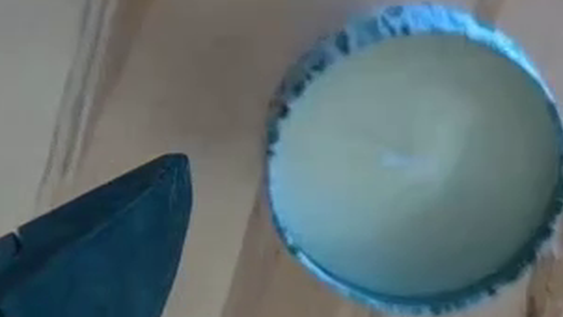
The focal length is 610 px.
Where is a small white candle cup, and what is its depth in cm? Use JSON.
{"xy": [418, 157], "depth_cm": 12.3}
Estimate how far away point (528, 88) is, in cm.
11.5
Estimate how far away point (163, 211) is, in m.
0.093
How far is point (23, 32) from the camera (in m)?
0.143
